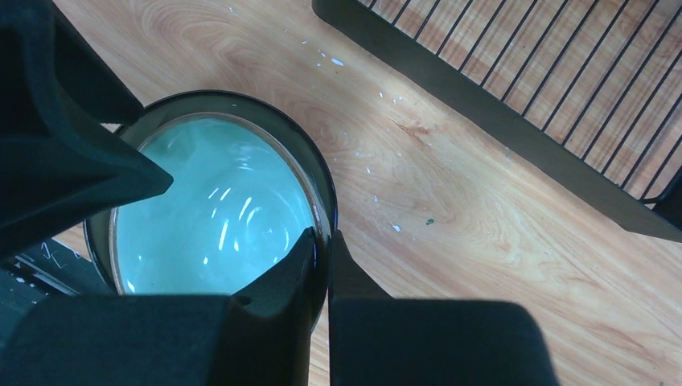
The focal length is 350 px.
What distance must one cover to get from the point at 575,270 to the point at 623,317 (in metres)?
0.057

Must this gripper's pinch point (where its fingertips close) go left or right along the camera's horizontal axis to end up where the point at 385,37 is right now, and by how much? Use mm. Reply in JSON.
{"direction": "right", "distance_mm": 32}

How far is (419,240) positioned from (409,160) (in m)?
0.060

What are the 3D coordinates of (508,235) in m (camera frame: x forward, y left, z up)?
(0.260, -0.129, -0.033)

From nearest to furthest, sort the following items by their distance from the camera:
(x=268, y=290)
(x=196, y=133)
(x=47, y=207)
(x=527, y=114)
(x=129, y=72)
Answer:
(x=268, y=290), (x=47, y=207), (x=196, y=133), (x=129, y=72), (x=527, y=114)

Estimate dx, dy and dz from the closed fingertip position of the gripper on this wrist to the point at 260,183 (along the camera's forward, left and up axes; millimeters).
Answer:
(20, 32, 23)

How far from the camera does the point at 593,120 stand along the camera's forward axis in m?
0.258

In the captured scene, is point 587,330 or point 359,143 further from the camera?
point 587,330

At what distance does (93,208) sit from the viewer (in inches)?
5.25

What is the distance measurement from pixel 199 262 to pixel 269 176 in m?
0.058

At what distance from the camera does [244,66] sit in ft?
0.781

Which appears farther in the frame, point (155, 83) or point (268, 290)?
point (155, 83)

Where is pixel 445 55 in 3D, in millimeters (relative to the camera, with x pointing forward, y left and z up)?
(248, -78, 98)

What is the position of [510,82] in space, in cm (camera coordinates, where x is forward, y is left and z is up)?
(25.2, -12.6, 8.0)

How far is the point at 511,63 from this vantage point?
0.251m

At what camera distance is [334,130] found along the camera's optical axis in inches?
9.66

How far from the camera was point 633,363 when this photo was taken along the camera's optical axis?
27.4 cm

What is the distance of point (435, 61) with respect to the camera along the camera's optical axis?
0.597 ft

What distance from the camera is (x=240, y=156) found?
0.167 meters

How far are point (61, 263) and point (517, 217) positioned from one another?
1.102 feet

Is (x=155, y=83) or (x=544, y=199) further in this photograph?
(x=544, y=199)

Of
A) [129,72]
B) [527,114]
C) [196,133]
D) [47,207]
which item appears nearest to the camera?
[47,207]

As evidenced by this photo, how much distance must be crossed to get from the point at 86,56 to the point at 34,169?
0.169 feet

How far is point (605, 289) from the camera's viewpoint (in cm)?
26.8

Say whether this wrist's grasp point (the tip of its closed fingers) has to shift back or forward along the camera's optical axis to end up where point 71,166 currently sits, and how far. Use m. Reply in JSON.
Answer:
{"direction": "back", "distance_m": 0.044}

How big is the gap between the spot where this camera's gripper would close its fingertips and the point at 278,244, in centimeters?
3.3

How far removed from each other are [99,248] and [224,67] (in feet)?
0.450
